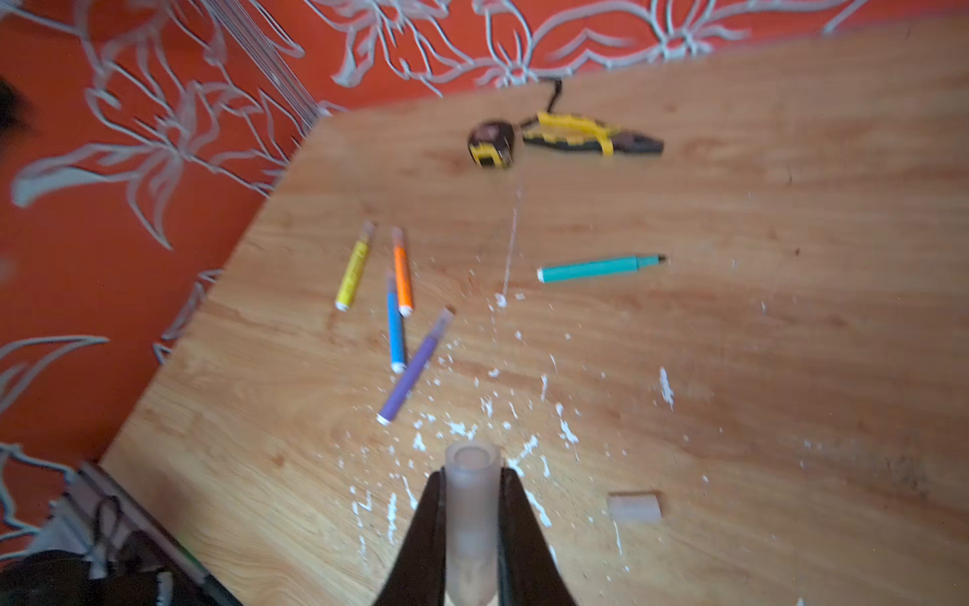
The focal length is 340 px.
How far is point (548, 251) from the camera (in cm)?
39.0
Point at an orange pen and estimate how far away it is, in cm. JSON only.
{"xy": [405, 299], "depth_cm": 42.4}
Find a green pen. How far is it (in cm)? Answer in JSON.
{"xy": [627, 263], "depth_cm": 34.0}
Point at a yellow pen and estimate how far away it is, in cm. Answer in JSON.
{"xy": [361, 249], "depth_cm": 50.0}
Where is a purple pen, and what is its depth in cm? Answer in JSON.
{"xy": [429, 346], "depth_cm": 38.3}
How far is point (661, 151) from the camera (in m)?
0.39
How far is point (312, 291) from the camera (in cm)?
51.2
